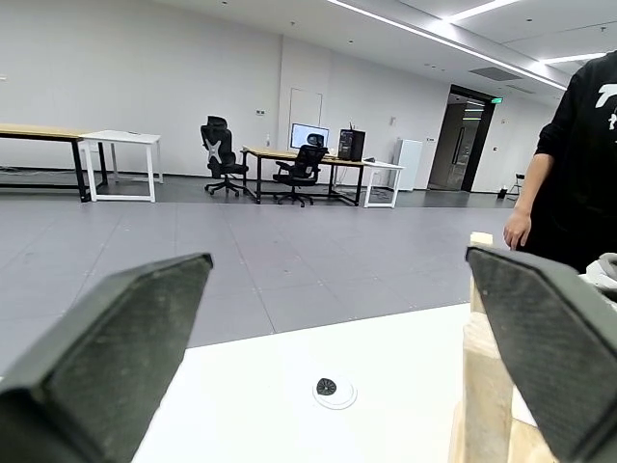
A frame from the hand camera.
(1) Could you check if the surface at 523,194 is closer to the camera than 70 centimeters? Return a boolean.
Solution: False
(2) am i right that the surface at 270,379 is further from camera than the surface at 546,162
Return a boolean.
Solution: False
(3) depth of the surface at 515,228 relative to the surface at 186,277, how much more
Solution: 93.8 centimeters.
